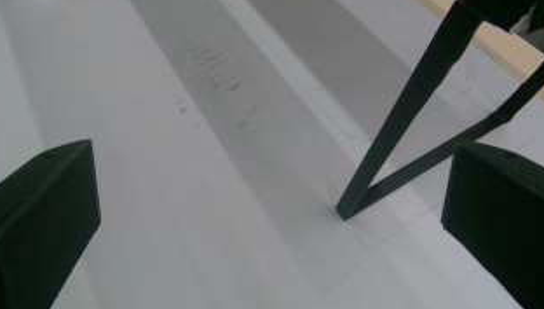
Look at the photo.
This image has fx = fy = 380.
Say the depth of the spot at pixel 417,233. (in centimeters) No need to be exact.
The depth is 29 centimeters.
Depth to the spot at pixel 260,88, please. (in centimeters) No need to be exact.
Around 34 centimeters.
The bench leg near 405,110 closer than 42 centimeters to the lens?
yes
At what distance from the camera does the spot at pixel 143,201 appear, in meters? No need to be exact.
Roughly 0.27 meters.
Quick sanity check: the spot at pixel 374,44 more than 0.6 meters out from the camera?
no
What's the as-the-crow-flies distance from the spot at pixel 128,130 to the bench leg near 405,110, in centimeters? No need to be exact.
They're about 22 centimeters apart.
